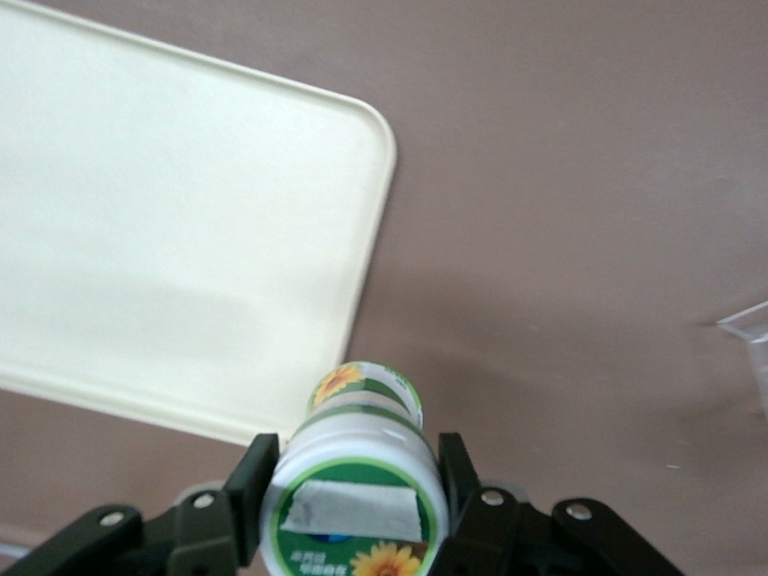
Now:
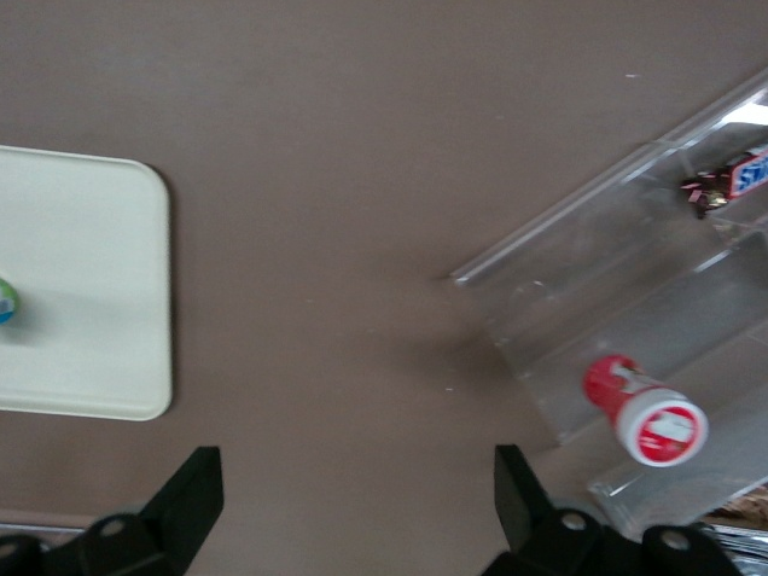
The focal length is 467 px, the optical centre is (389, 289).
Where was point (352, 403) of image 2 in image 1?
[547, 465]
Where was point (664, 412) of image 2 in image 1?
out of view
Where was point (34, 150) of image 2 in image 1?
[228, 68]
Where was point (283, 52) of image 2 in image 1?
out of view
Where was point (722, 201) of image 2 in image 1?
out of view
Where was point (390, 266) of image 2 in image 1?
[647, 298]
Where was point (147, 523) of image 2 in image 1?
on the gripper
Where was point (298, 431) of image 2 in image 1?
hidden
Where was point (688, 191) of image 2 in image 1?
out of view
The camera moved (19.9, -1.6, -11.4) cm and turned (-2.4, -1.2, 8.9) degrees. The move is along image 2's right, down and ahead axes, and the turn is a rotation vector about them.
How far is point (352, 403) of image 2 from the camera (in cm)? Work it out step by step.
Same point in image 1: (547, 465)
Lens distortion: small
Without the rotation = (547, 465) rotated by (2.4, 1.2, -8.9) degrees = (579, 417)
Shift in x = 579 - 352 = 227 px
Pixels from centre = 579 - 389 = 190 px
Depth = (focal length · move right - pixels from centre · move ahead) / shift = (467 · 19.9 - 190 · (-11.4)) / 227 = (9293.3 - (-2166)) / 227 = 11459.3 / 227 = 50.5 cm
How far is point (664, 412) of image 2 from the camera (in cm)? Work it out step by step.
Same point in image 1: out of view, so can't triangulate
Depth ≈ 31.7 cm
